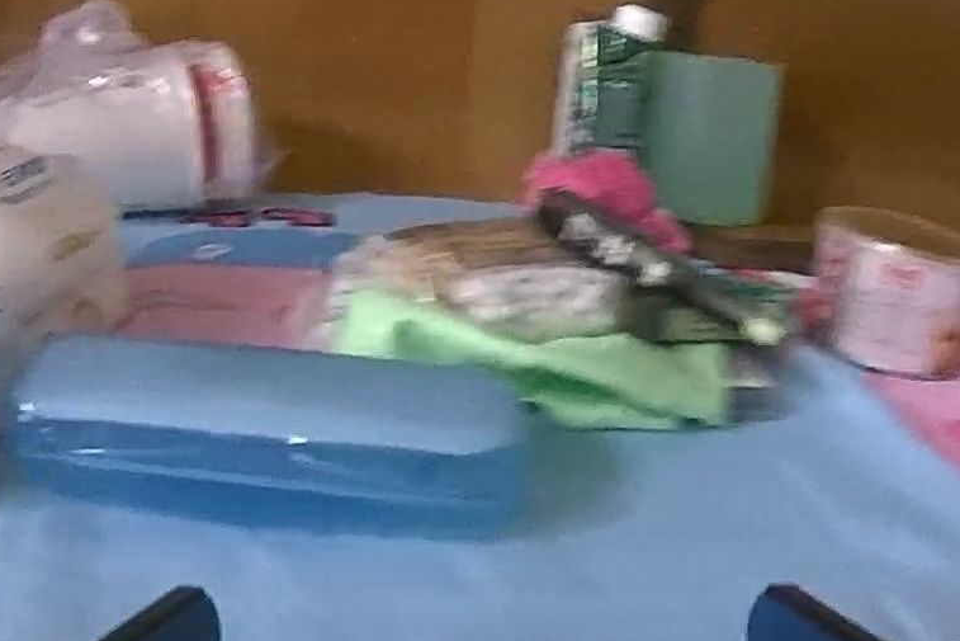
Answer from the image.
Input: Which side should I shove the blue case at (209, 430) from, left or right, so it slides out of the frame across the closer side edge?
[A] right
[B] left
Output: A
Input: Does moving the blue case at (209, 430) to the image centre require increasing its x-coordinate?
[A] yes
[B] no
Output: A
